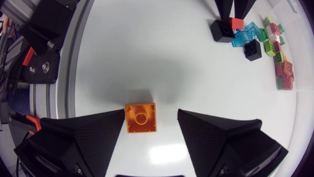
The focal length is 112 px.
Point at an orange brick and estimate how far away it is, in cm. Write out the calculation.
Pixel: (141, 118)
Opposite edges: (125, 118), (155, 117)
Apparent size = √((155 − 125)² + (118 − 117)²) = 30 px
Physical size ≈ 3.2 cm
Depth = focal length × physical size ÷ apparent size = 112 × 3.2 ÷ 30 = 11.9 cm
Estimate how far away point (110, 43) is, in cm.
14.2
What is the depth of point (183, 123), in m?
0.094
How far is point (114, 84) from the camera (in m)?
0.136
